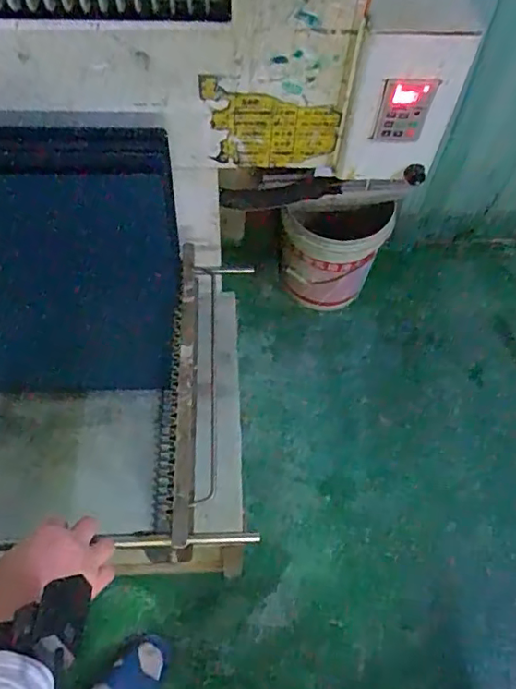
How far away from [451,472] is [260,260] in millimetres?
704

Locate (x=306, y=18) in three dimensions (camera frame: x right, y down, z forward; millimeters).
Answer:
(50, -337, 560)

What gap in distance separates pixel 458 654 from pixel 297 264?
93.4cm

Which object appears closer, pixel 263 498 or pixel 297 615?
pixel 297 615

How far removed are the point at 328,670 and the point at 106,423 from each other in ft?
2.295

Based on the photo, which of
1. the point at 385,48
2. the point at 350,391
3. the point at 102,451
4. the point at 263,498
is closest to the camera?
the point at 385,48

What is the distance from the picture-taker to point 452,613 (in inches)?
46.37

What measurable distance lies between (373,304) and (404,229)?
210mm

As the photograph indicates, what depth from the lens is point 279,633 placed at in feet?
3.722

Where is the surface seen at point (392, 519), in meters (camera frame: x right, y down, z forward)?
(0.314, 0.408, 1.258)

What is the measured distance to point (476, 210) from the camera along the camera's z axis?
1384mm

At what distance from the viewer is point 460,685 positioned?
1.091 metres

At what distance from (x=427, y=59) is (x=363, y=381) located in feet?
3.106

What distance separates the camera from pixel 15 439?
32.85 inches

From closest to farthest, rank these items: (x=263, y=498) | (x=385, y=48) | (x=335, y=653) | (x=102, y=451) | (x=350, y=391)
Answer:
1. (x=385, y=48)
2. (x=102, y=451)
3. (x=335, y=653)
4. (x=263, y=498)
5. (x=350, y=391)

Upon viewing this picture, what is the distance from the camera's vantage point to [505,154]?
4.269ft

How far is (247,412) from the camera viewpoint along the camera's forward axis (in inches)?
52.83

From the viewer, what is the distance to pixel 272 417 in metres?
1.351

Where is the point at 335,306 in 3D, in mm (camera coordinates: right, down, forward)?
(207, -102, 1446)

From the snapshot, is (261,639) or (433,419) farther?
(433,419)

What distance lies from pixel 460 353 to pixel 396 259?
0.973 feet

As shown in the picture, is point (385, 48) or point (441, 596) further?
point (441, 596)

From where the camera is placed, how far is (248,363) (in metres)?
1.404
